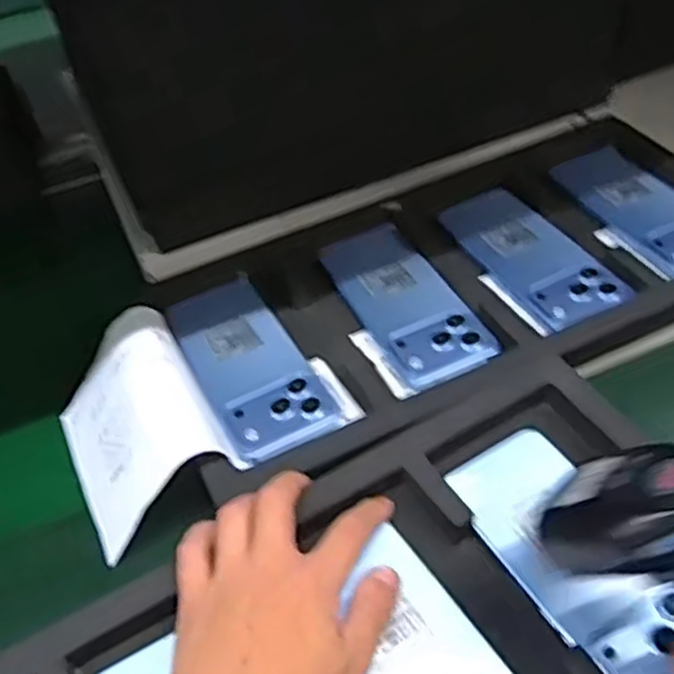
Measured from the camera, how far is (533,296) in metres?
0.557

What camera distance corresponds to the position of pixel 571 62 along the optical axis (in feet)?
2.535

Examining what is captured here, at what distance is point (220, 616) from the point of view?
342 mm

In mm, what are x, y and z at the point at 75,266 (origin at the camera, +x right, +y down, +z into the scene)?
(-279, -75, 765)

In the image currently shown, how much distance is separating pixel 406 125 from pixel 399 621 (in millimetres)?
519

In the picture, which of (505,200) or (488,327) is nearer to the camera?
(488,327)

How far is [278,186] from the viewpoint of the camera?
2.282ft

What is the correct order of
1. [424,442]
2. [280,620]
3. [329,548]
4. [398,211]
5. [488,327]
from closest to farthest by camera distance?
[280,620]
[329,548]
[424,442]
[488,327]
[398,211]

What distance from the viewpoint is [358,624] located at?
35.7 cm

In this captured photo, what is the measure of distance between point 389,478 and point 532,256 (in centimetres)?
24.3

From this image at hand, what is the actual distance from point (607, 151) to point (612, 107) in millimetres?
105

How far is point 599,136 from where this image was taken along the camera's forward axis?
2.191ft

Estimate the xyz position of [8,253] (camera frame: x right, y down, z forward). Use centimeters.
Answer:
(-33.6, -8.5, 73.0)

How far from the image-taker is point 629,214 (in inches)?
23.91

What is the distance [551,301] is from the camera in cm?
55.1

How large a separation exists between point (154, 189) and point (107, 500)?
27.8 cm

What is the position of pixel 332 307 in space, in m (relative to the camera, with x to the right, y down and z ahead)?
(-0.005, -0.022, 0.564)

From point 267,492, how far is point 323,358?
0.507ft

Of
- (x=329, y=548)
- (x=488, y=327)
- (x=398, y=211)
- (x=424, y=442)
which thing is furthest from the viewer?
(x=398, y=211)

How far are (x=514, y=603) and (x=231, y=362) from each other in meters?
0.244

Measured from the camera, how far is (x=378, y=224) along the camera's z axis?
61.2 cm

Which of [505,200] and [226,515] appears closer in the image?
[226,515]

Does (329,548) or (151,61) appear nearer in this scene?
(329,548)
